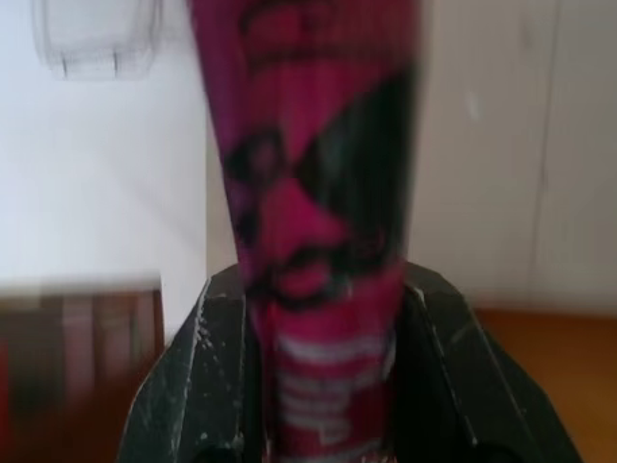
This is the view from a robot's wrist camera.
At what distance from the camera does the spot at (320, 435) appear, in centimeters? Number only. 7
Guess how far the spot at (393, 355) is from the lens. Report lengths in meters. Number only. 0.07
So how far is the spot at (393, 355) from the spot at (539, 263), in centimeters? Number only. 28
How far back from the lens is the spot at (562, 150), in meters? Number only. 0.30
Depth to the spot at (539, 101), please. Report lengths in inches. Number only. 12
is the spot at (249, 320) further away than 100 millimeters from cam no
